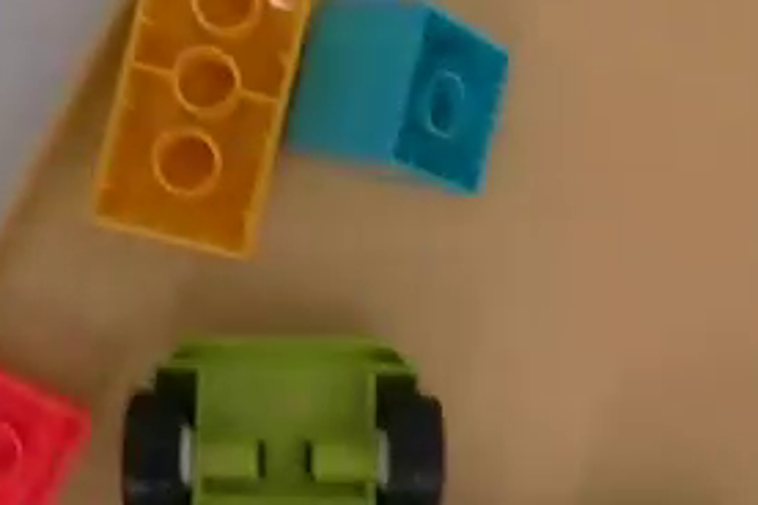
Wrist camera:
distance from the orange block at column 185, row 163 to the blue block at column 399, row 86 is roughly 2 in
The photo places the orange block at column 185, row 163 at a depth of 8 in.
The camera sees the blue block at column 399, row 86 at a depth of 8 in.
